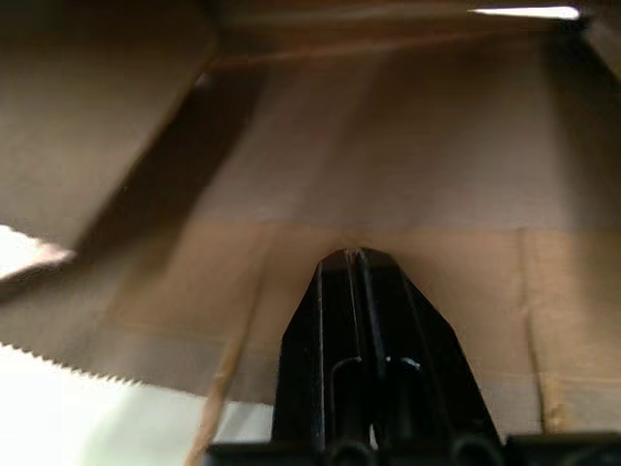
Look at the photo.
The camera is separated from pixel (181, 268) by 11.7cm.
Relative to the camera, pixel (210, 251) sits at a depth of 11.9cm.
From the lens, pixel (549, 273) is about 9.2cm away.
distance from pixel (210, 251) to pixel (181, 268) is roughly 1.0cm
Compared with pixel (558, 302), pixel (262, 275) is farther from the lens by 2.2cm.
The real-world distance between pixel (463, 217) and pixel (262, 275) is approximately 5.8cm.
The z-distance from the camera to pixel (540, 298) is 8.9cm.
